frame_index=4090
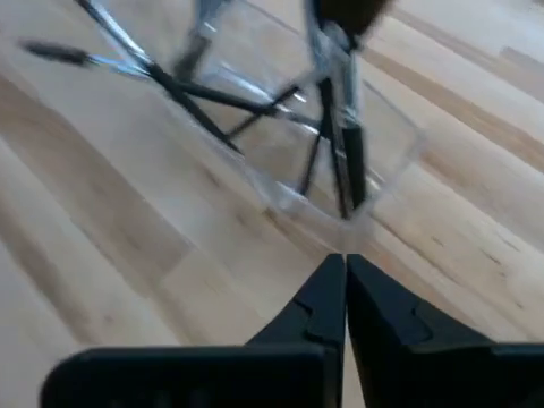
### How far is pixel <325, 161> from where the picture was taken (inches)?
Roughly 9.5in.

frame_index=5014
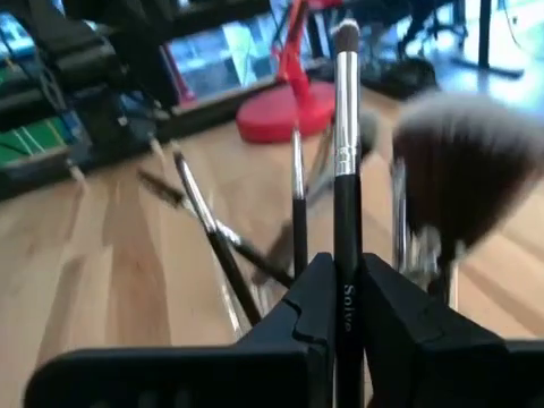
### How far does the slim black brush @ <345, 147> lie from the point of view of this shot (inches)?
Roughly 3.8in.

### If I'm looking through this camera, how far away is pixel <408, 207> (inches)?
Roughly 4.3in.

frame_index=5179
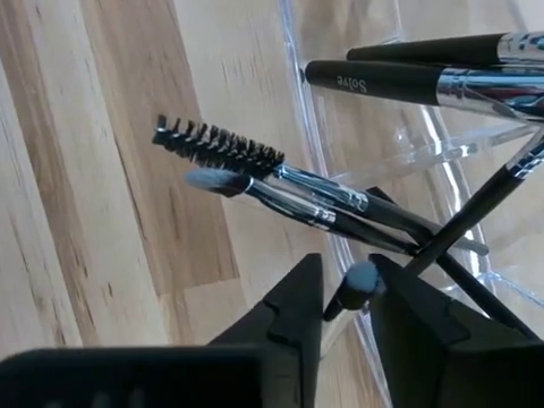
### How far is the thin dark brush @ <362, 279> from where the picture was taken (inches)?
Roughly 3.6in.

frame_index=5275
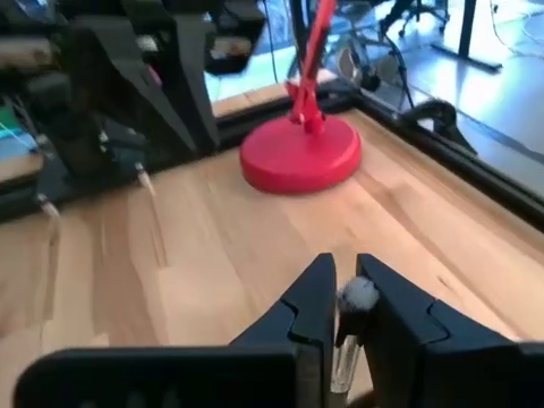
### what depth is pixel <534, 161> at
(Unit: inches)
Roughly 65.2in.

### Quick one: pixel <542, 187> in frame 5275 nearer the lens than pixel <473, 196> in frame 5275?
No.

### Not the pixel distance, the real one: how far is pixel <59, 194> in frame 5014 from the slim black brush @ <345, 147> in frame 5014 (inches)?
Roughly 19.4in.

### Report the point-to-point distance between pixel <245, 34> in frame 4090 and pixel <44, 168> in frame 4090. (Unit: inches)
Roughly 7.0in.

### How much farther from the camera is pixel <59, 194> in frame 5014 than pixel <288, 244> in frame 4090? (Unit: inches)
10.6in.

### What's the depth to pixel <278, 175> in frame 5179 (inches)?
Roughly 3.4in.

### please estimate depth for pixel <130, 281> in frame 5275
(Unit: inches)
Roughly 13.7in.

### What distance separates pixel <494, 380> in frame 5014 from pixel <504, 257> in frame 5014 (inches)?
Roughly 8.6in.

